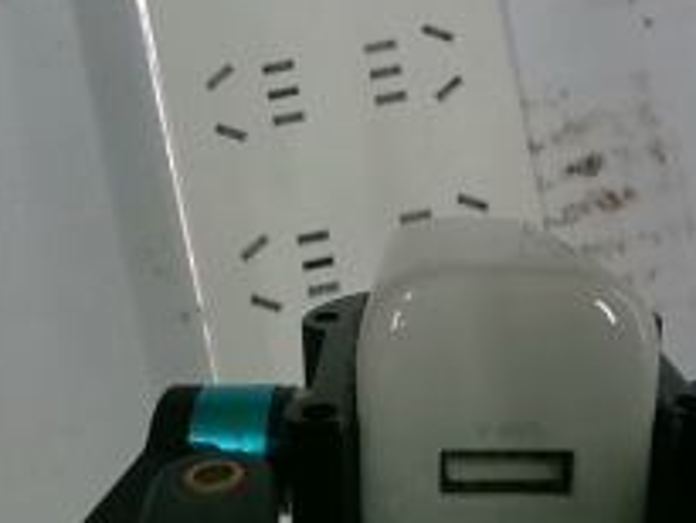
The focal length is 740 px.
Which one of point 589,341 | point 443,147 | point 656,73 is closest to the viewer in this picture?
point 589,341

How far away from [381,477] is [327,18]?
0.134 m

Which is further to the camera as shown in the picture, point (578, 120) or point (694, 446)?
point (578, 120)

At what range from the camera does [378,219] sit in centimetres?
17.9

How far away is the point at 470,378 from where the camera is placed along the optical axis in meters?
0.073

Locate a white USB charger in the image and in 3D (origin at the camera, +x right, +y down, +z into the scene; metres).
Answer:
[504,480], at (0.016, 0.023, 0.074)

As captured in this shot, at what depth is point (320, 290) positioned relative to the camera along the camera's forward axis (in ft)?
0.587

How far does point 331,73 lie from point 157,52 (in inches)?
1.65

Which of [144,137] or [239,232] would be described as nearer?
[239,232]

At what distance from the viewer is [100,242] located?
8.32 inches

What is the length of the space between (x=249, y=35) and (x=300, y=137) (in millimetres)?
27

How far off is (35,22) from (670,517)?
0.208 metres

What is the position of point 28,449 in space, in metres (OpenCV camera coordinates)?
(-0.089, 0.053, 0.209)

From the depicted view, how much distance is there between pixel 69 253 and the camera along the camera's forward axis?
212 millimetres

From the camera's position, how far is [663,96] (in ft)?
0.674

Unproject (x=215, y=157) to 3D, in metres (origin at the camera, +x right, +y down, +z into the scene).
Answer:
(-0.031, -0.025, 0.182)

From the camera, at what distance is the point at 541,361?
0.072m

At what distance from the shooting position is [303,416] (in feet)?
0.258
